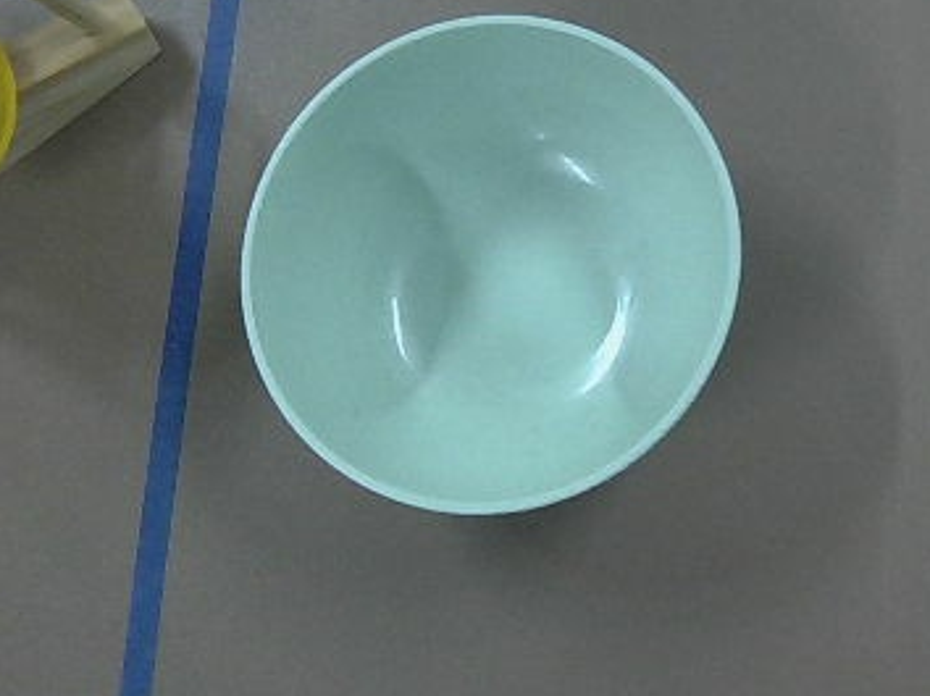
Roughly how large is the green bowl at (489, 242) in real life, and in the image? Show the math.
Physical size ≈ 13.4 cm
Edges: (491, 17), (491, 513)
Size in pixels = 513 - 17 = 496 px
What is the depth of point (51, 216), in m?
0.402
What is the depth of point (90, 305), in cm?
39.4
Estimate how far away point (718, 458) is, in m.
0.357
